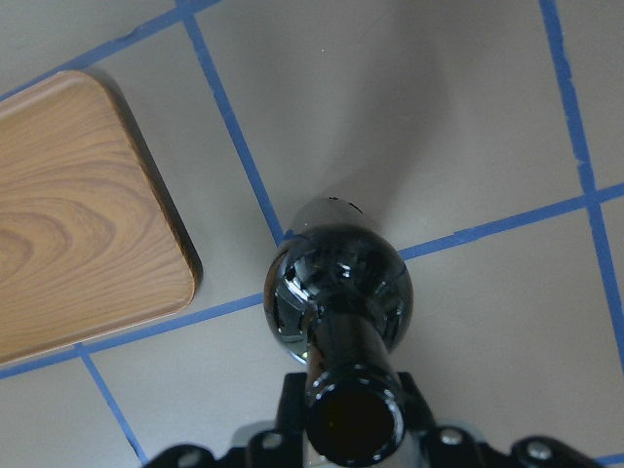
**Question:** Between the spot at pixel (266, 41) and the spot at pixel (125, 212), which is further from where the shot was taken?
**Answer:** spot at pixel (125, 212)

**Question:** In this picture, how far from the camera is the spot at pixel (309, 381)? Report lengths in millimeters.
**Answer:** 148

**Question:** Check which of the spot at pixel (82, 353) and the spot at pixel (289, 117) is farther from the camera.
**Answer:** spot at pixel (82, 353)

